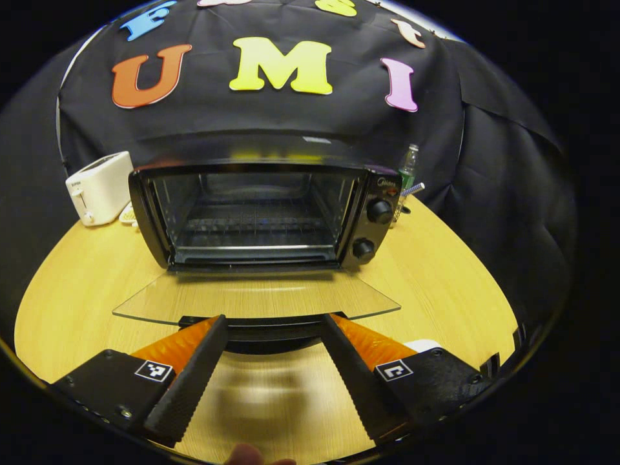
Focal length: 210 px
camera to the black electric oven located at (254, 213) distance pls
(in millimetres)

353 mm

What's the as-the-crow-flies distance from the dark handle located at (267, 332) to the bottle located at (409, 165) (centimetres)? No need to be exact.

57 cm

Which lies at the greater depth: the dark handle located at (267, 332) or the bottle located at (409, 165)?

the bottle

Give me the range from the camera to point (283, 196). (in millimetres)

406 mm

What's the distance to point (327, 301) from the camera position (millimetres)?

268 mm

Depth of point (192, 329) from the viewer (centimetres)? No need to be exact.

10 cm

